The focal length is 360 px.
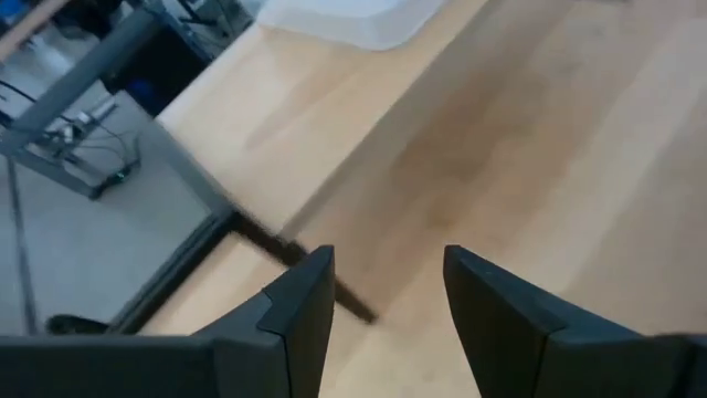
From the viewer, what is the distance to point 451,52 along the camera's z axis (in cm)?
20.3

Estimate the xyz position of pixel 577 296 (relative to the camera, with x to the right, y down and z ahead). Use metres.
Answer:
(0.150, 0.064, 0.240)

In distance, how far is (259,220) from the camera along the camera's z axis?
0.184 metres

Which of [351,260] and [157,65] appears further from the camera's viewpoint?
[157,65]

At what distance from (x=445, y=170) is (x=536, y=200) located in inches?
3.27

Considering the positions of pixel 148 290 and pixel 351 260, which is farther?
pixel 148 290

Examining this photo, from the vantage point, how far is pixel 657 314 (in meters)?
0.218

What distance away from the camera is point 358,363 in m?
0.275

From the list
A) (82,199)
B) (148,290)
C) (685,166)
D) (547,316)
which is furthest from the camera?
(82,199)

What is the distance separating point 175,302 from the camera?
387 mm

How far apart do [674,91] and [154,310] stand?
1.740 feet

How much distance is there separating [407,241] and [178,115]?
8.40 inches

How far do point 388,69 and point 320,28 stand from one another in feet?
0.223

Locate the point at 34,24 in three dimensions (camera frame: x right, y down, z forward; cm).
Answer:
(-167.3, -92.3, 184.5)

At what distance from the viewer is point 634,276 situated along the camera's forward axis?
233 millimetres

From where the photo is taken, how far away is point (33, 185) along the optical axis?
113.47 inches

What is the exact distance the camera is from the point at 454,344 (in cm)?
25.6

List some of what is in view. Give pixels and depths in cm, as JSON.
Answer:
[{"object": "shelf", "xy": [387, 289], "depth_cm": 29.8}]
